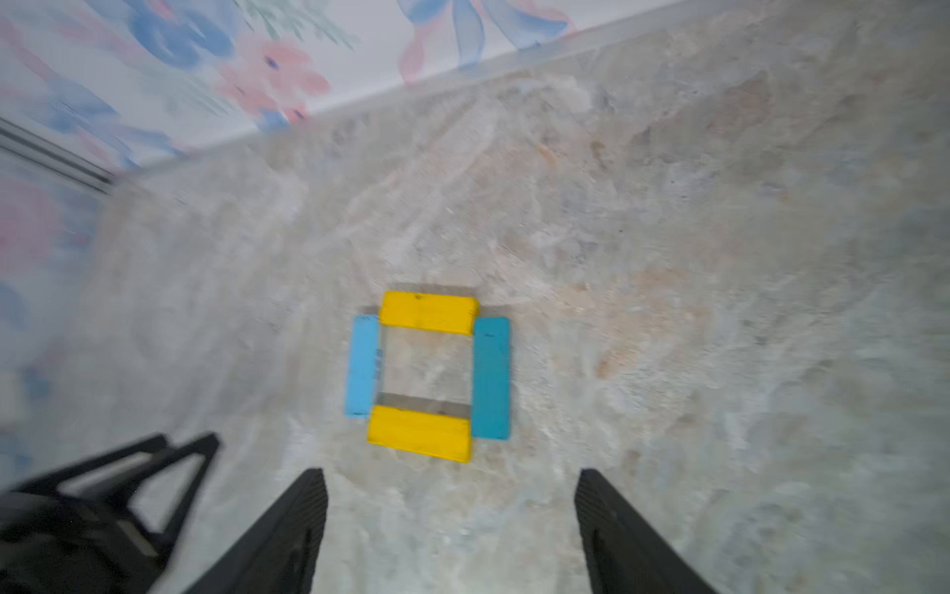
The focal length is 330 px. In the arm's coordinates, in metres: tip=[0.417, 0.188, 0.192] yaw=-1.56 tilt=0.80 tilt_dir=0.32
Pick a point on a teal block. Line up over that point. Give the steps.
Teal block: pixel (493, 328)
Where the gripper would land: (526, 436)
Offset right in the picture ≈ -0.022 m
Offset up in the picture ≈ 0.078 m
Picture right, in the arm's axes = (cos(yaw), sin(yaw)) = (cos(-1.56), sin(-1.56)) = (0.011, -1.000)
Picture up, in the arm's axes = (-sin(yaw), cos(yaw)) = (1.000, 0.011)
Move = offset right × picture right + offset up × picture up = -0.022 × (0.011, -1.000) + 0.078 × (1.000, 0.011) = (0.078, 0.023) m
New position = tip + move = (0.417, 0.188) + (0.078, 0.023) = (0.495, 0.211) m
Distance to move = √(0.078² + 0.023²) = 0.081 m
Lined up to begin with (within 0.02 m)? 0.081 ≥ 0.02, so no
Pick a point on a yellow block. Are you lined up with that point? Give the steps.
Yellow block: pixel (427, 434)
Where the gripper would land: (526, 436)
Offset right in the picture ≈ -0.078 m
Offset up in the picture ≈ 0.001 m
Picture right, in the arm's axes = (cos(yaw), sin(yaw)) = (cos(-1.56), sin(-1.56)) = (0.011, -1.000)
Picture up, in the arm's axes = (-sin(yaw), cos(yaw)) = (1.000, 0.011)
Move = offset right × picture right + offset up × picture up = -0.078 × (0.011, -1.000) + 0.001 × (1.000, 0.011) = (0.000, 0.078) m
New position = tip + move = (0.417, 0.188) + (0.000, 0.078) = (0.417, 0.266) m
Distance to move = √(0.000² + 0.078²) = 0.078 m
Lined up (within 0.02 m)? 0.078 ≥ 0.02, so no
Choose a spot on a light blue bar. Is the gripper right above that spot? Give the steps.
Light blue bar: pixel (364, 341)
Where the gripper would land: (526, 436)
Offset right in the picture ≈ -0.144 m
Offset up in the picture ≈ 0.075 m
Picture right, in the arm's axes = (cos(yaw), sin(yaw)) = (cos(-1.56), sin(-1.56)) = (0.011, -1.000)
Picture up, in the arm's axes = (-sin(yaw), cos(yaw)) = (1.000, 0.011)
Move = offset right × picture right + offset up × picture up = -0.144 × (0.011, -1.000) + 0.075 × (1.000, 0.011) = (0.073, 0.145) m
New position = tip + move = (0.417, 0.188) + (0.073, 0.145) = (0.490, 0.333) m
Distance to move = √(0.073² + 0.145²) = 0.162 m
Lined up (within 0.02 m)? 0.162 ≥ 0.02, so no
